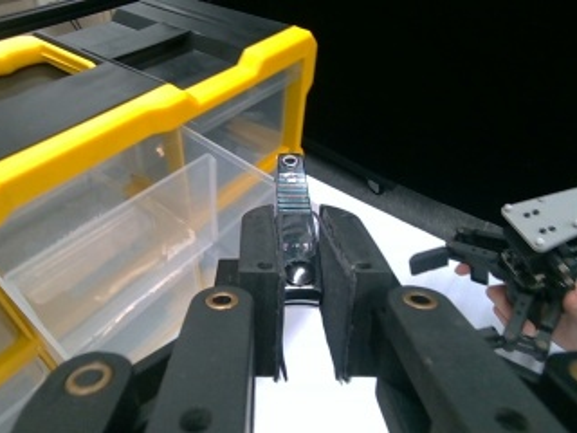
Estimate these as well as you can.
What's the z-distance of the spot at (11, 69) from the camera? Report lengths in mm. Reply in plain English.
Somewhere near 241 mm.
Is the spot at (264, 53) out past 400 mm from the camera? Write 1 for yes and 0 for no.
0
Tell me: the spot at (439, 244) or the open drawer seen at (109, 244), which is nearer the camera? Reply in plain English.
That's the open drawer seen at (109, 244).
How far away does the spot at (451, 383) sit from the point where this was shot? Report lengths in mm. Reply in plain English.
Looks like 53 mm.
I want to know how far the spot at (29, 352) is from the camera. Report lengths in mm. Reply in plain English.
200 mm, roughly.
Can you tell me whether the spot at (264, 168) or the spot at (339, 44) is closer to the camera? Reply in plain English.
I'd say the spot at (264, 168).
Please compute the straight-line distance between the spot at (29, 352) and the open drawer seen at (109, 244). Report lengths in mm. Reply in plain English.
Roughly 83 mm in a straight line.
